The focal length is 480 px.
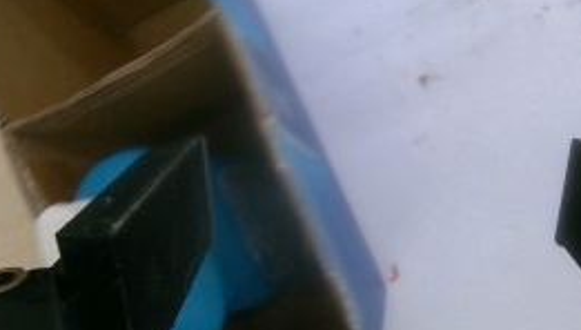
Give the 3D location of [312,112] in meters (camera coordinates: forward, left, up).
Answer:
(0.343, -0.017, 0.037)

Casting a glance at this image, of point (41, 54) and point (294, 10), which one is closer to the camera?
point (41, 54)

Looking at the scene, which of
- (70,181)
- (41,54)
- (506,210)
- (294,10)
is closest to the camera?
(70,181)

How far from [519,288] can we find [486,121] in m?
0.116

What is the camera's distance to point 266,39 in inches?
11.94

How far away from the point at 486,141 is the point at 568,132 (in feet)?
0.183

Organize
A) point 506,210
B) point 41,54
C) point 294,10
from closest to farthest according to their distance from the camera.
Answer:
point 41,54
point 506,210
point 294,10

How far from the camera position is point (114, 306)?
0.074 meters

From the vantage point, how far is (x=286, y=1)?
349mm

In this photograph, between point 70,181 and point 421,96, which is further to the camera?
point 421,96

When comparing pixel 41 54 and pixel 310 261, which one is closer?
pixel 41 54

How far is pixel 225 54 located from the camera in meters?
0.222

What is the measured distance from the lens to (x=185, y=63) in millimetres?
212

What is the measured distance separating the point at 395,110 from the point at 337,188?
0.223ft

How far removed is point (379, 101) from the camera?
0.335 meters

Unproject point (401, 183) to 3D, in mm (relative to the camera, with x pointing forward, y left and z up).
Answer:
(331, -78, -13)

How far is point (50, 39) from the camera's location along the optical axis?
0.859 feet

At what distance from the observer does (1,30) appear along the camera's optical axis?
0.744ft

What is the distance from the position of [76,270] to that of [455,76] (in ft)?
0.990

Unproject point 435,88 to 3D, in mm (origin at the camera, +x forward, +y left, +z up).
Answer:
(328, -101, 54)

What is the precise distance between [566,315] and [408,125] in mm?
166

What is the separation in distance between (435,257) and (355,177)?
78 millimetres

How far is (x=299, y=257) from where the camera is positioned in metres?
0.338
